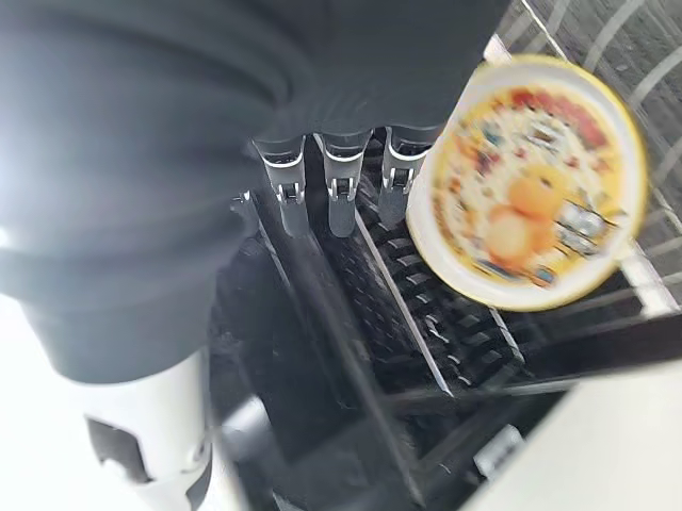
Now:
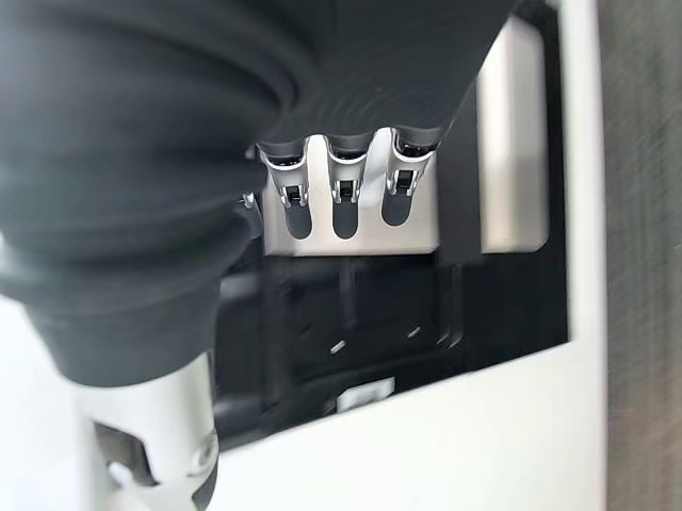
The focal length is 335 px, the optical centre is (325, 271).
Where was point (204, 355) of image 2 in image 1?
on the gripper
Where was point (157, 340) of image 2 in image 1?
on the gripper
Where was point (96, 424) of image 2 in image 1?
on the gripper
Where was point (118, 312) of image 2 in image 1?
on the gripper
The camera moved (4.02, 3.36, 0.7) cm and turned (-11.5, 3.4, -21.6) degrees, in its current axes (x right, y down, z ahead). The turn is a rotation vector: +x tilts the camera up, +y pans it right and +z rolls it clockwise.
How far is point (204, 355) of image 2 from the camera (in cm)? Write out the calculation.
In image 1: it moves with the camera, so can't triangulate
Estimated depth: about 8.2 cm
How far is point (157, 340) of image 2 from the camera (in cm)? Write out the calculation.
In image 1: it moves with the camera, so can't triangulate
Estimated depth: about 6.3 cm
